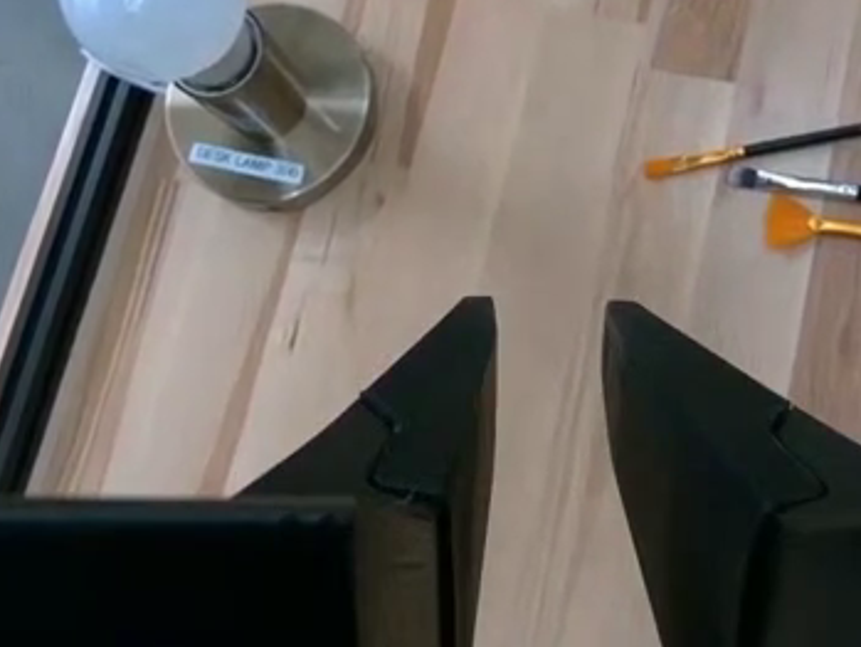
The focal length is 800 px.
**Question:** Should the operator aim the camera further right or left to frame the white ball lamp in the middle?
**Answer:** left

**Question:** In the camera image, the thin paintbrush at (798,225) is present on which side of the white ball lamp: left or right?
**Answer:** right

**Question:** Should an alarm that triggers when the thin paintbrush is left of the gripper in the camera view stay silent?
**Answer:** yes

